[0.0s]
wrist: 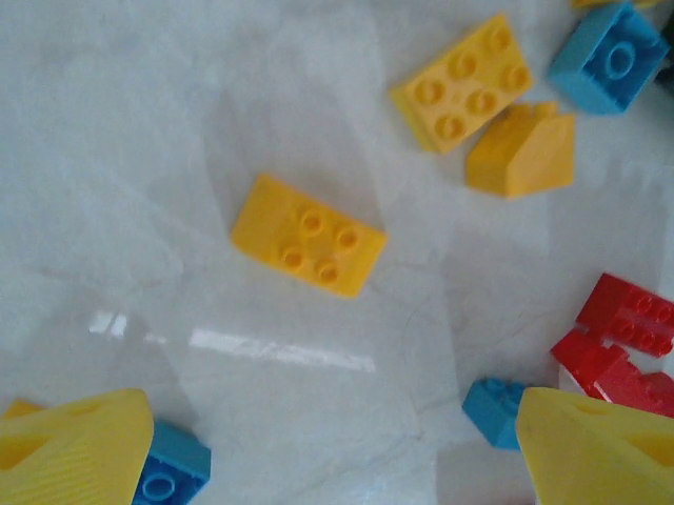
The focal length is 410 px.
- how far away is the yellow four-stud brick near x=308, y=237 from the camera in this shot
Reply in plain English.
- 16.3 centimetres, roughly.
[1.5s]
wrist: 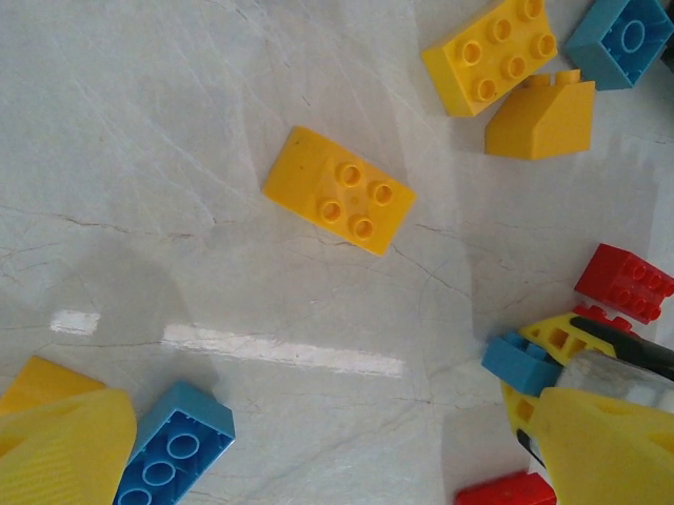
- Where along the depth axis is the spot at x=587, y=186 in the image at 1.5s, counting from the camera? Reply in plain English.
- Roughly 22.7 centimetres from the viewpoint.
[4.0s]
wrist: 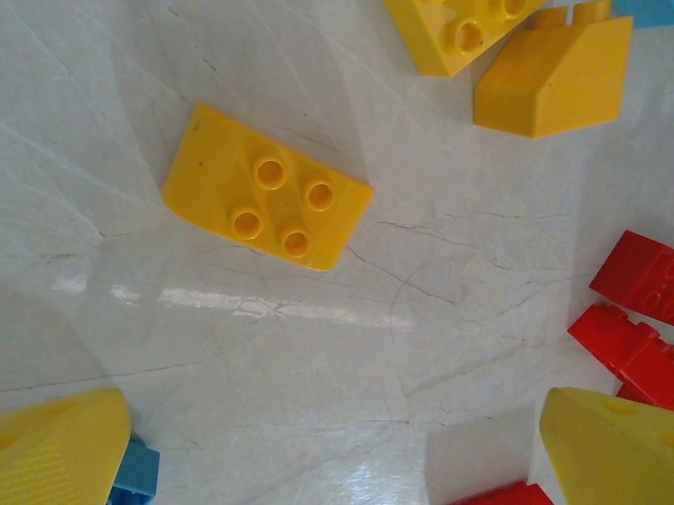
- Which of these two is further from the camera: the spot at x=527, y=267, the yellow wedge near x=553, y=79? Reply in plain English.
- Looks like the spot at x=527, y=267.
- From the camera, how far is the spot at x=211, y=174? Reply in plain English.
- Looks like 11.6 centimetres.
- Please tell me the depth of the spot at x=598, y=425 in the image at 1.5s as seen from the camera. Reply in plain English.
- About 7.3 centimetres.
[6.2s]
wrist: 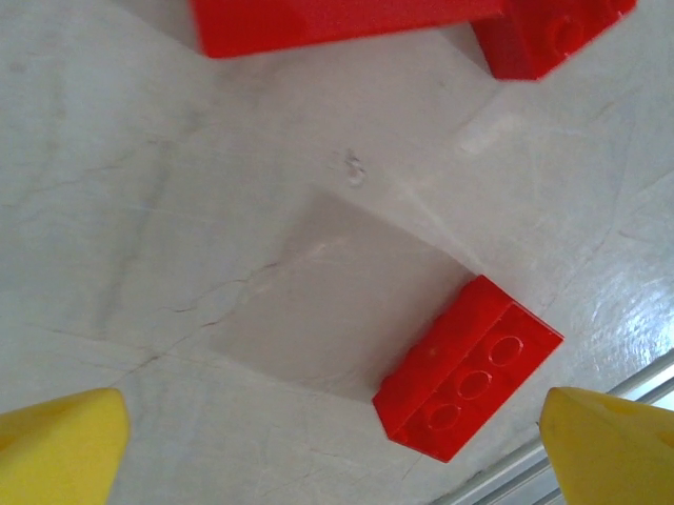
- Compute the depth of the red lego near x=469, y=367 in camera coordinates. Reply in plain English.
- The depth is 13.8 centimetres.
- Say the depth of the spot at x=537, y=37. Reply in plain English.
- It's about 10.1 centimetres away.
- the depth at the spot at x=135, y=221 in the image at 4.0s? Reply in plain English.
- 13.1 centimetres, roughly.
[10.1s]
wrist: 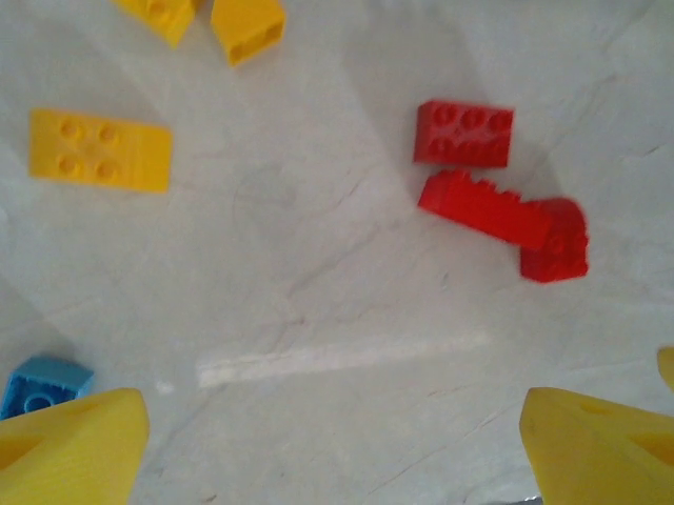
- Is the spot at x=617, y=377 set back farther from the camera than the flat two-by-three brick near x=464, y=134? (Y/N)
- Y
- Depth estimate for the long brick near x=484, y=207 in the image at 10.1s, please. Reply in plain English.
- Close to 21.3 centimetres.
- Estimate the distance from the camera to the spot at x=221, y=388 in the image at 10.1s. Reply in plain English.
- Close to 23.7 centimetres.
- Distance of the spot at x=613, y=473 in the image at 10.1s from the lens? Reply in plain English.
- Depth: 6.5 centimetres.
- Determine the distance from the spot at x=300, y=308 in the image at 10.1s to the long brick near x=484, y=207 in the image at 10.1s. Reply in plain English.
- roughly 11.4 centimetres
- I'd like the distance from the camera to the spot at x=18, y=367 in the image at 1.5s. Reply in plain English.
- The depth is 16.7 centimetres.
